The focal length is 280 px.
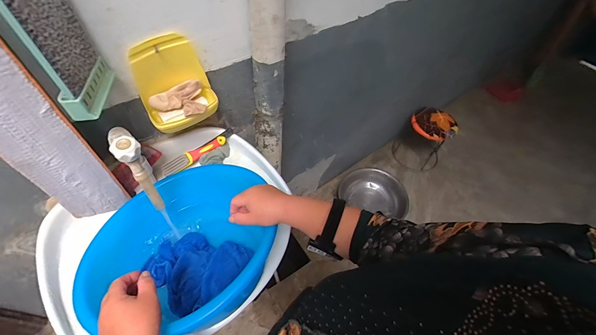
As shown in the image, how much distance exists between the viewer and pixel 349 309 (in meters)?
0.256

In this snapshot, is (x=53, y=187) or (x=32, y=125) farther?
(x=53, y=187)

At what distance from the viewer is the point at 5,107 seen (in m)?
0.383

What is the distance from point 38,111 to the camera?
15.84 inches

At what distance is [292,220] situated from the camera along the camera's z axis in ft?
1.518

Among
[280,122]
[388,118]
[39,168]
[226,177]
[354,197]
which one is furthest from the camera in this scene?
[388,118]

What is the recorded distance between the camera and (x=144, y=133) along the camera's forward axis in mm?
648

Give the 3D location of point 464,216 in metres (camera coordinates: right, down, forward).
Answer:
(0.896, 0.265, 1.482)

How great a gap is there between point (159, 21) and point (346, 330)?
1.877ft

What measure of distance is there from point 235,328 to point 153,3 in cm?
112.9

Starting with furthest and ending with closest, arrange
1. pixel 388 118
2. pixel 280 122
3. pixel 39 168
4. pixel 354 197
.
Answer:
pixel 388 118 > pixel 354 197 > pixel 280 122 > pixel 39 168

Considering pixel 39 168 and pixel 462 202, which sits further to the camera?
pixel 462 202

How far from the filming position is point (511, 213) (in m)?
1.531

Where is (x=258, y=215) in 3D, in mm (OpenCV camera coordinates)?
(-67, 83, 472)

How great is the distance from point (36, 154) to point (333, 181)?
1.274 meters

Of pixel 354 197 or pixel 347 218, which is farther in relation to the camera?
pixel 354 197

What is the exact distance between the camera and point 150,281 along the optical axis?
40.2 centimetres

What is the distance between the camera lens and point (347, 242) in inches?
17.33

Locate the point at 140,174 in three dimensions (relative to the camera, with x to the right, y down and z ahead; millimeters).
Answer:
(-289, 12, 505)

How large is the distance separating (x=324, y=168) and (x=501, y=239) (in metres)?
1.192

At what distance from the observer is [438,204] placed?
1530 millimetres

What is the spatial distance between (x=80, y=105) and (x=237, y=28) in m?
0.342

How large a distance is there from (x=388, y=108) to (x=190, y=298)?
55.14 inches
